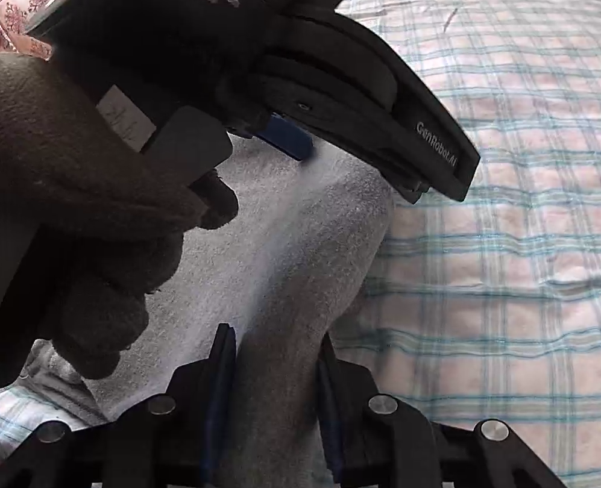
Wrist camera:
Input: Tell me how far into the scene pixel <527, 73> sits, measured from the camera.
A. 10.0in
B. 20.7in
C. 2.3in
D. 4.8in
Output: A
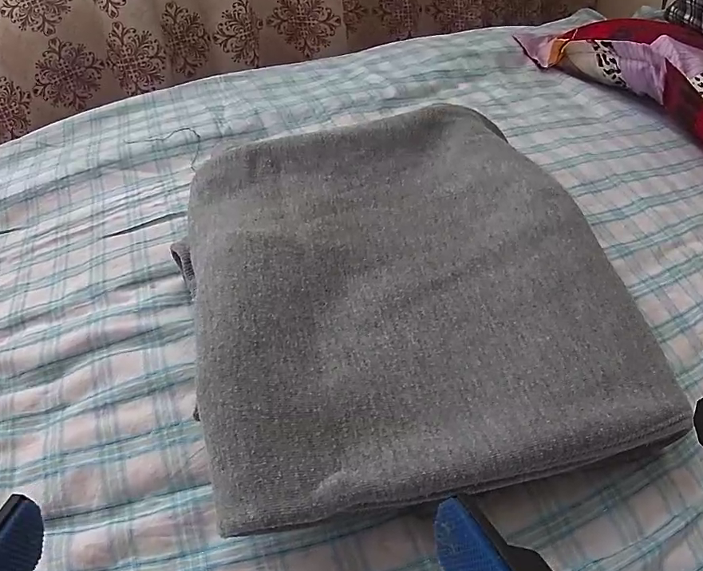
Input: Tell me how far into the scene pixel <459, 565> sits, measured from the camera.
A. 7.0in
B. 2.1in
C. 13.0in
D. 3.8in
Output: D
